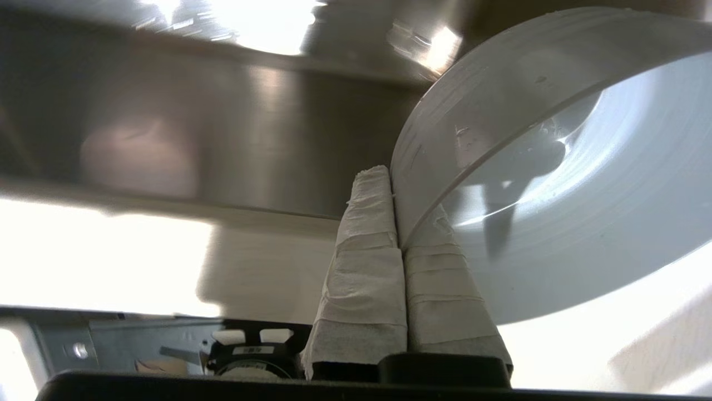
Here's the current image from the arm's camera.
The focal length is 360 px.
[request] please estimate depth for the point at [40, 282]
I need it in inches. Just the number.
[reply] 8.8
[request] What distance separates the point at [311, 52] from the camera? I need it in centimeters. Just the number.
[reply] 34.2
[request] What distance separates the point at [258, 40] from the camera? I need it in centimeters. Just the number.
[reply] 33.1
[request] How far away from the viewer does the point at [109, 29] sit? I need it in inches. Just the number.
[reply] 12.2
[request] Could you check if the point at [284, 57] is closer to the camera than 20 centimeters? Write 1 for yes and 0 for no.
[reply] 0
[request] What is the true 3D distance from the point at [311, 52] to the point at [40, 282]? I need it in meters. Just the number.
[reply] 0.276
